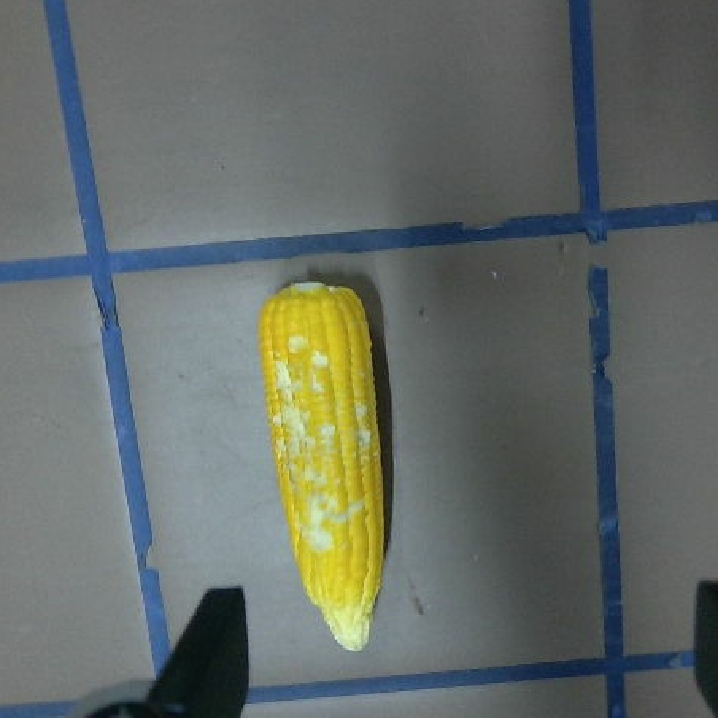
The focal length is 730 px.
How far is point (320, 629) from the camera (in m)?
0.369
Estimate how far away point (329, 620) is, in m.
0.342
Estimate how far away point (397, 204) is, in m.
0.331
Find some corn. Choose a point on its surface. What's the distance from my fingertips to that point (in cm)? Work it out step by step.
Where the fingertips would meet: at (464, 603), depth ≈ 16.0 cm
Corn: at (313, 328), depth ≈ 30.8 cm
Ahead = object depth - fingertip depth = 30.8 - 16.0 = 14.8 cm
Right of the fingertips ≈ -5.2 cm
Down from the fingertips ≈ -6.2 cm
Straight-line distance = √(ahead² + right² + down²) = √(14.8² + (-5.2)² + (-6.2)²) = 16.9 cm
